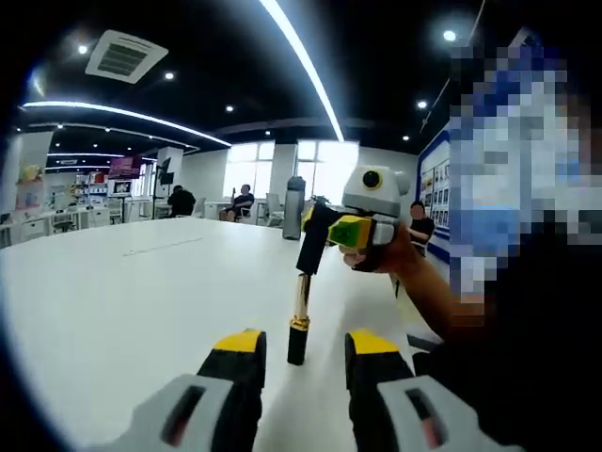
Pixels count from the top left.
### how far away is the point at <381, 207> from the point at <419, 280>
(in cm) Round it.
It comes to 13 cm.

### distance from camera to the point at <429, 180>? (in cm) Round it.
Its depth is about 302 cm.

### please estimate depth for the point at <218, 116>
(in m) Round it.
About 3.42 m from the camera.

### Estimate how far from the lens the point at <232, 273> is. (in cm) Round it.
That's 36 cm.

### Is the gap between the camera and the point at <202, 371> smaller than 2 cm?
No.

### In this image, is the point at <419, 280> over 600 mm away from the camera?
No.

